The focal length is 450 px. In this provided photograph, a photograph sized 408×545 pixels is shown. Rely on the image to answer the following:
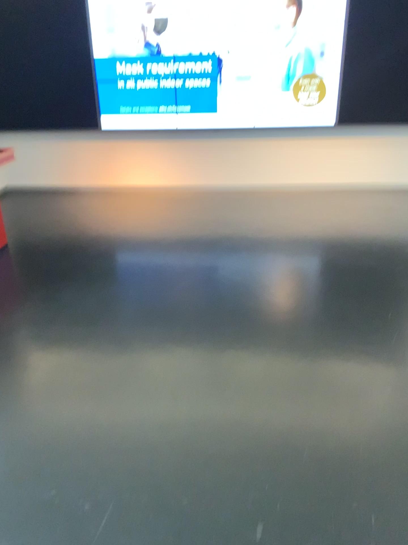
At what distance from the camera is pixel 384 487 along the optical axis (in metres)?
1.88

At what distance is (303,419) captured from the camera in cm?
225

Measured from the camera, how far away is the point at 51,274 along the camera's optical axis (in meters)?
3.83

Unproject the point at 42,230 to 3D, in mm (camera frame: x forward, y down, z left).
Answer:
(4871, -394, 1731)

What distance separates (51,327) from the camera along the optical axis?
10.0 feet

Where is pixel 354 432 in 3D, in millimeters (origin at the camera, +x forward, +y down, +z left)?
(2166, 792, -727)

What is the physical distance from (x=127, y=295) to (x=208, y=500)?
188 centimetres

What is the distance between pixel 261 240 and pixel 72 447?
2.99 m

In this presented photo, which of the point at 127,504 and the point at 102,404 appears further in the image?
the point at 102,404

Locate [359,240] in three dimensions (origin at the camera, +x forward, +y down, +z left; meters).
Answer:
(4.49, -0.26, -1.55)

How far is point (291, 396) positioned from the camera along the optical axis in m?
2.40

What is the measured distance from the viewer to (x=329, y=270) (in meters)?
3.84

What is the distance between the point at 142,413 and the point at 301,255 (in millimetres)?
2382

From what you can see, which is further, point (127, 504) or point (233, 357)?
point (233, 357)

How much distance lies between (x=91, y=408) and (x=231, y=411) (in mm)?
725

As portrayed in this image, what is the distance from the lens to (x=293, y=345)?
2.84 m

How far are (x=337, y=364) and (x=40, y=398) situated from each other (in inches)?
66.4

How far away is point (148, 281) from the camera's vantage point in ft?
12.1

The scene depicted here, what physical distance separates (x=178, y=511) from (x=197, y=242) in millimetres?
2951

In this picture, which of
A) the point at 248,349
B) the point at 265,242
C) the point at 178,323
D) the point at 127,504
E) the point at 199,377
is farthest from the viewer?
the point at 265,242

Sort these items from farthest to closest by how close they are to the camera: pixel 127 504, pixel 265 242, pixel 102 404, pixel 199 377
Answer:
pixel 265 242, pixel 199 377, pixel 102 404, pixel 127 504

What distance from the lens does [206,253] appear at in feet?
13.9

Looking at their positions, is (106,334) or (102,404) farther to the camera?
(106,334)
